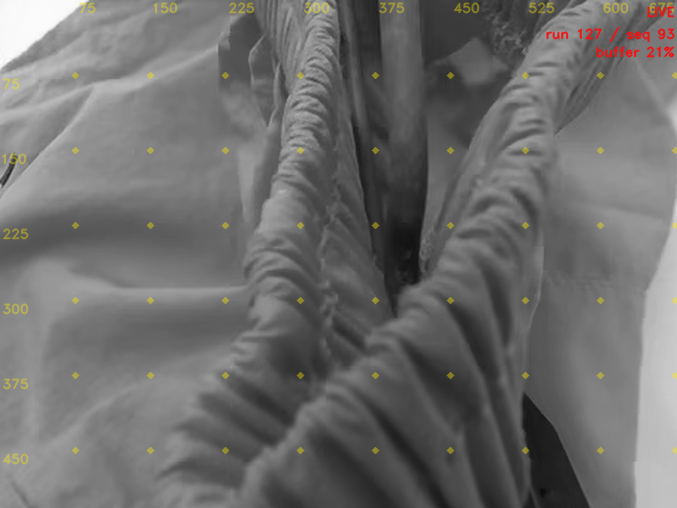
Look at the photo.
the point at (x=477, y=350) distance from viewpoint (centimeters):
6.3
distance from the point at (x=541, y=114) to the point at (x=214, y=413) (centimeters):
4.9
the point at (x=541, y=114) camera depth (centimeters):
6.5
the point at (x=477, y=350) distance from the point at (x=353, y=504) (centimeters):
2.0
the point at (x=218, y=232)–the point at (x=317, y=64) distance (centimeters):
8.1
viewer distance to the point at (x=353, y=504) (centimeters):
6.1
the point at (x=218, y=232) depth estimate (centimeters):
15.2
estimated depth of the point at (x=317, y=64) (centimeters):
7.9
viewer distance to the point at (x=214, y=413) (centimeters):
6.4
